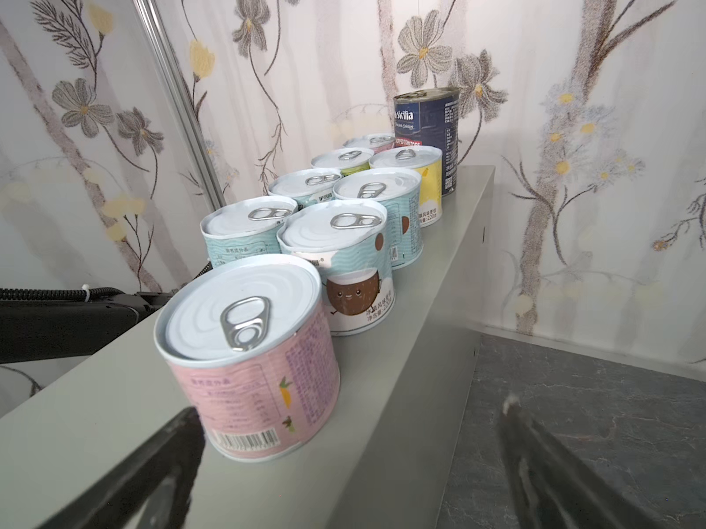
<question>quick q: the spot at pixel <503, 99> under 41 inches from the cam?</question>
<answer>yes</answer>
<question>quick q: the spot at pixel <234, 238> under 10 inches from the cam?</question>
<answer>yes</answer>
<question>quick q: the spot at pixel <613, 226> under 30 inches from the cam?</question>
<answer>yes</answer>
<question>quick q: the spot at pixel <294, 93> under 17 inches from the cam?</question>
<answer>no</answer>
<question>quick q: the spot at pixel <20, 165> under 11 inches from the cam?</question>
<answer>no</answer>
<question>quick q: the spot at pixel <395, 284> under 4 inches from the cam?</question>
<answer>no</answer>
